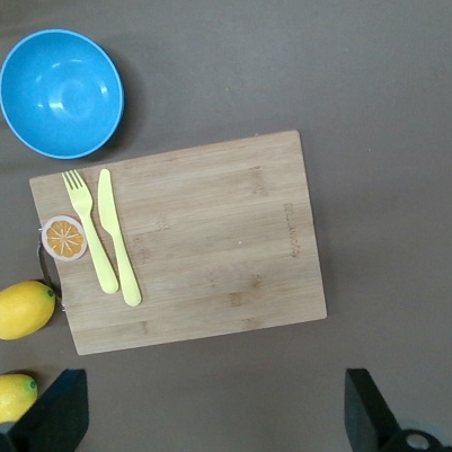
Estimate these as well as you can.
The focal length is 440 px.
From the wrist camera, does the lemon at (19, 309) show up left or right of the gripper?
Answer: Left
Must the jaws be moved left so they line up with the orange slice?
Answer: Yes
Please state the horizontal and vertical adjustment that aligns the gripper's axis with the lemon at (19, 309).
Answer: Left: 260 mm / down: 84 mm
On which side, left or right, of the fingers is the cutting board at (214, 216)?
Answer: Left
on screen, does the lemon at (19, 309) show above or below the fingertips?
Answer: Above
